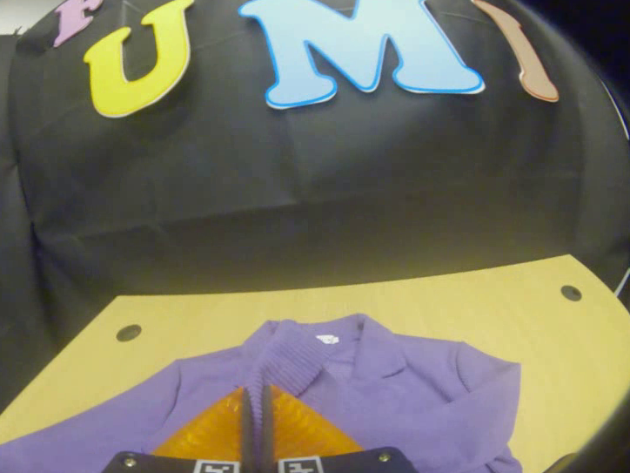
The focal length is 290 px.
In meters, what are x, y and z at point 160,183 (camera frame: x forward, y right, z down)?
(0.467, -0.287, -0.122)

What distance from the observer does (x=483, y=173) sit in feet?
1.34

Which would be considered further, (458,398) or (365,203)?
(365,203)

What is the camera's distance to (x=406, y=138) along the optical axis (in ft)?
1.32

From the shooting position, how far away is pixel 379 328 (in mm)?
361

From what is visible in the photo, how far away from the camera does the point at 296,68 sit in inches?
15.00

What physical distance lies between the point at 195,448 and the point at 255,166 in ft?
1.45

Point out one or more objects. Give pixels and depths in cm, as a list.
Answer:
- wooden table [479,307]: 38.7 cm
- purple garment [391,383]: 27.9 cm

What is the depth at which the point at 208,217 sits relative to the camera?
1.585ft

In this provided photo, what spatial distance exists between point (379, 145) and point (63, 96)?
0.75 meters

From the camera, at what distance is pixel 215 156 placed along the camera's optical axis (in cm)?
44.5

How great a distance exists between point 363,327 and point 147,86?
23.97 inches

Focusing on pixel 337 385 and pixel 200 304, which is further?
pixel 200 304

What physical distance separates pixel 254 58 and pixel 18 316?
1.00 meters

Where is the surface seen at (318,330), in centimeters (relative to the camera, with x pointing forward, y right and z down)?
(38.2, 0.9, 15.1)

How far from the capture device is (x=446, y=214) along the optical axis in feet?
1.46

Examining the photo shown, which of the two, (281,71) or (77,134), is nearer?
(281,71)

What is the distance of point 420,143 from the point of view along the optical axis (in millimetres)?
402
